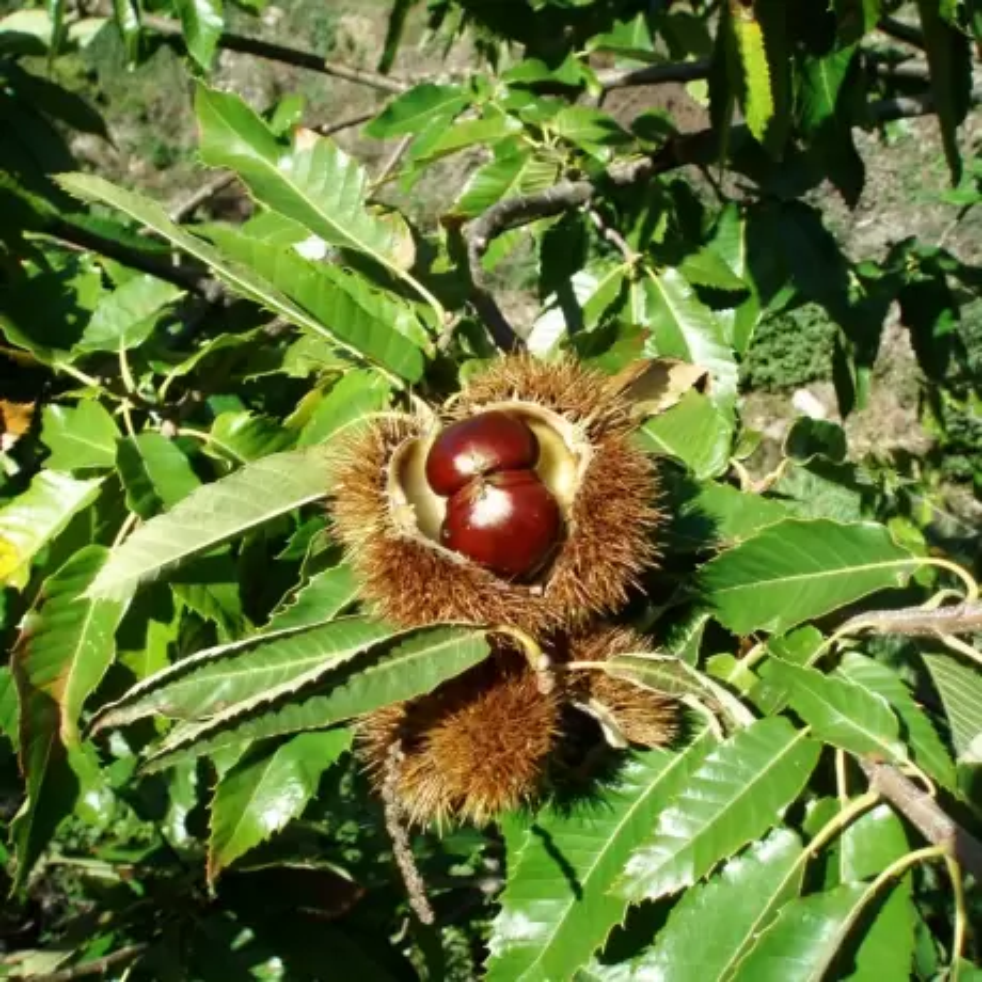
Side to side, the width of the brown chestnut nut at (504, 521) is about 0.029 m.
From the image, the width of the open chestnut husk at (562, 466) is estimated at 0.082 m.
